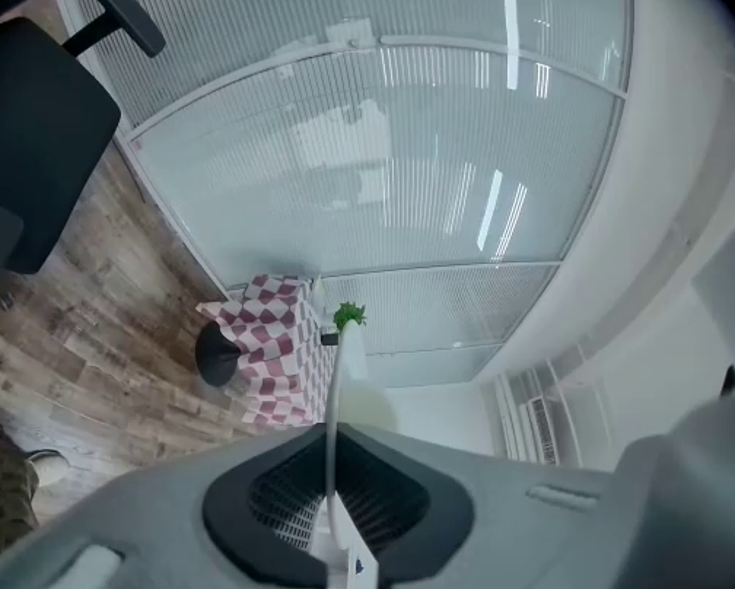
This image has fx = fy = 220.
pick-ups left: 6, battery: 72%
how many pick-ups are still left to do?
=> there are 6 pick-ups left.
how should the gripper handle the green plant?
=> gently, without crushing the leaves
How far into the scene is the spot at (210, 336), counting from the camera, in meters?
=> 1.13 m
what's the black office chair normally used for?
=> it's for sitting on, usually while working at a desk.
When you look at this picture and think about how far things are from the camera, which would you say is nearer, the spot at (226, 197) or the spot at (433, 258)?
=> the spot at (226, 197)
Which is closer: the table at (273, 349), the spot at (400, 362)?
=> the table at (273, 349)
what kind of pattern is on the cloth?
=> a checkered pattern
